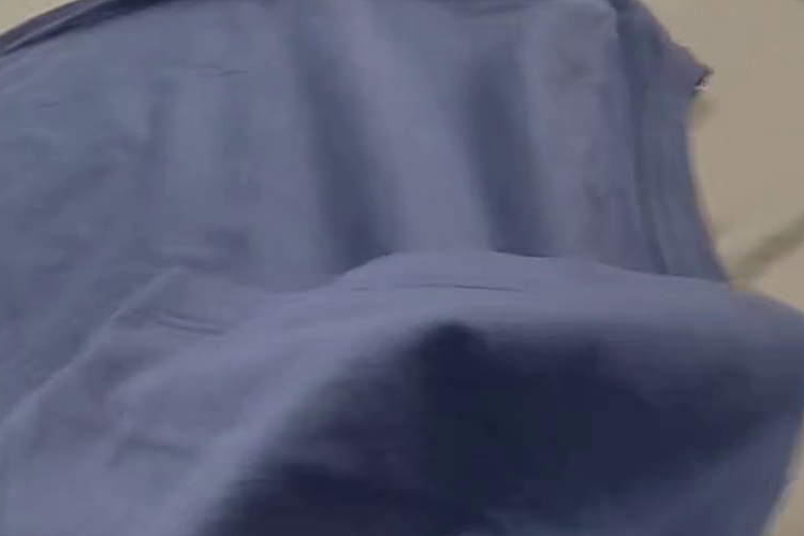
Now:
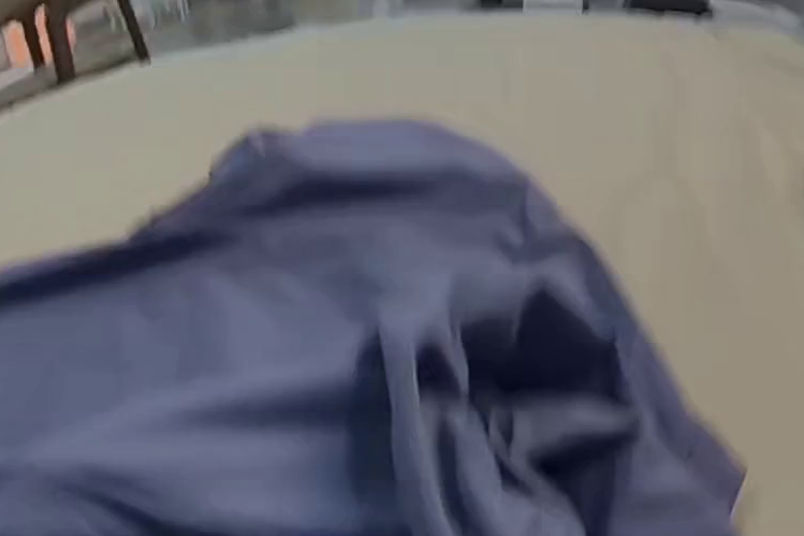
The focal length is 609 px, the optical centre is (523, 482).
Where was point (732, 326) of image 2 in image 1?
[716, 30]
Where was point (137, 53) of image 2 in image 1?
out of view
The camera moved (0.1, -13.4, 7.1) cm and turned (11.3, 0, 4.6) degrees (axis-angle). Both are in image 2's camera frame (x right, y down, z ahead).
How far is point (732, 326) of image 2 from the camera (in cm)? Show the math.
In image 1: (716, 30)
Lens distortion: too large to triangulate
Depth by eye: about 24.0 cm
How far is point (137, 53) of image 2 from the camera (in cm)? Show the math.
In image 1: out of view, so can't triangulate
Depth by eye: about 113.8 cm
